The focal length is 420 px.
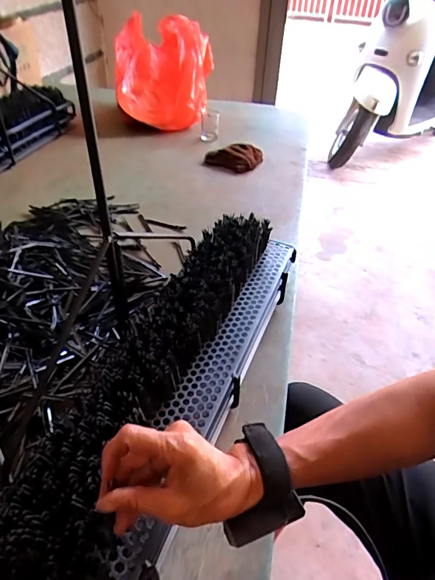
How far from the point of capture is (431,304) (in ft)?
5.062

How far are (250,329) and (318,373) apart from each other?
809 millimetres

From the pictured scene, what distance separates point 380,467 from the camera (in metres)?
0.363

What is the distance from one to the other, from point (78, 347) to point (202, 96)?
935 mm

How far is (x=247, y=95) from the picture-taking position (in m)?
2.113

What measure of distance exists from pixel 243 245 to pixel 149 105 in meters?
0.767

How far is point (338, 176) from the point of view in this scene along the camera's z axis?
2.233 meters

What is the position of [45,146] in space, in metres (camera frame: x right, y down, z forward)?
(-0.454, -0.378, 1.115)

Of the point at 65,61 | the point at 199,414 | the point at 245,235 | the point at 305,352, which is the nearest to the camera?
the point at 199,414

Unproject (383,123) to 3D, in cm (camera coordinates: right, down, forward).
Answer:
(91.2, -91.2, 231.9)

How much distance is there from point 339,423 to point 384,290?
4.425 ft

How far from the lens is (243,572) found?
0.406 metres

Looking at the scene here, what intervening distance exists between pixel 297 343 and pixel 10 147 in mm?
982

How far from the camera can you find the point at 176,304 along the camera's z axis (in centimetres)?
52.0

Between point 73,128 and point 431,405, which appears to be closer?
point 431,405

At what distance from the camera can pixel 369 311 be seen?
4.977ft

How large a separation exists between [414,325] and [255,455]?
4.247ft

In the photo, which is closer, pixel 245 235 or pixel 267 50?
pixel 245 235

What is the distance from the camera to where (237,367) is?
1.684 feet

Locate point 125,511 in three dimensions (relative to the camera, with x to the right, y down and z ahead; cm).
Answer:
(-6.9, 16.6, 31.7)

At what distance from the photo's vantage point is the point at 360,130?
226.4 cm

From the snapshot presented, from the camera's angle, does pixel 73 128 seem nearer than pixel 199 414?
No

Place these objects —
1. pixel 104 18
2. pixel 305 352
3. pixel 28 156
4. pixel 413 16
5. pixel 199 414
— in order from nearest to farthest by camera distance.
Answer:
pixel 199 414 → pixel 28 156 → pixel 305 352 → pixel 104 18 → pixel 413 16
